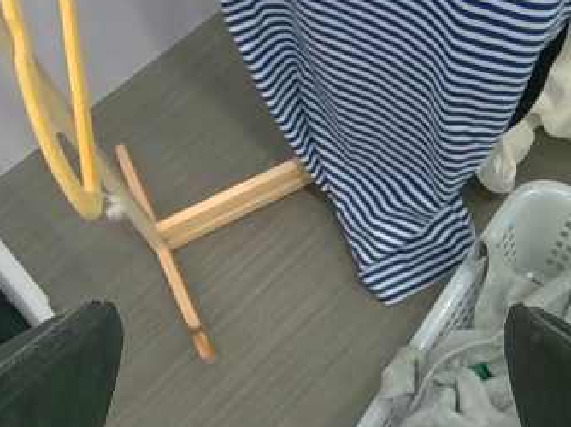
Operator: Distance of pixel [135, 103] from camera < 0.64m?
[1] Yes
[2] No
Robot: 2
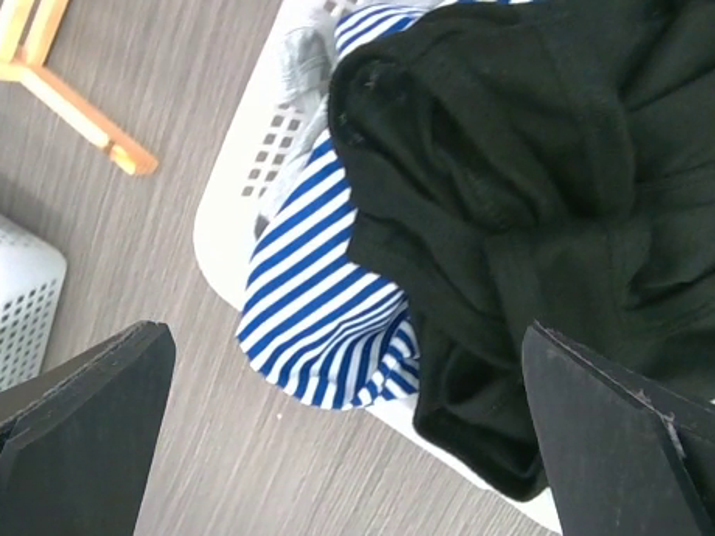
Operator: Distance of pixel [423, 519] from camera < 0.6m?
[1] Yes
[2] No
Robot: 1
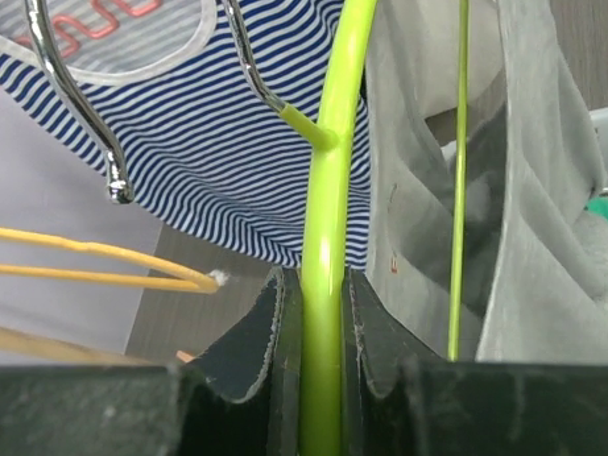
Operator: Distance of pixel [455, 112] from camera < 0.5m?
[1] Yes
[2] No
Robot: 2
